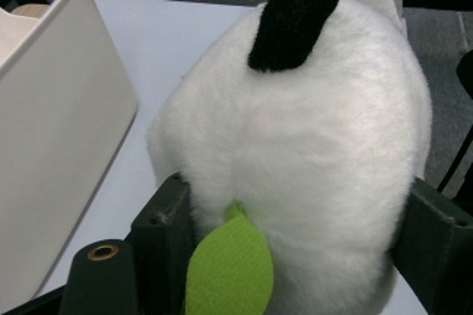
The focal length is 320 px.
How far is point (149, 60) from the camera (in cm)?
39.2
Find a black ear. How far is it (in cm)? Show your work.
Position in the image: (285, 26)
Opposite edges: (262, 13), (315, 42)
Size in pixels = sqrt((315 - 262)^2 + (42 - 13)^2) = 60 px
True size: about 1.5 cm
Depth = focal length * true size / size in pixels = 320 * 1.5 / 60 = 8.0 cm
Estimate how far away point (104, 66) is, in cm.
27.3
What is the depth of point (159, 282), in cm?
7.2
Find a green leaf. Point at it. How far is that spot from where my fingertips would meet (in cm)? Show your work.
Where the fingertips would meet: pixel (289, 190), depth: about 11.4 cm
Green leaf: pixel (227, 280), depth: about 7.5 cm
Forward = object depth - fingertip depth = 7.5 - 11.4 = -3.9 cm
Right of the fingertips: about -1.8 cm
Down from the fingertips: about 1.9 cm
Straight-line distance = sqrt(forward^2 + right^2 + down^2) = sqrt((-3.9)^2 + (-1.8)^2 + 1.9^2) = 4.7 cm
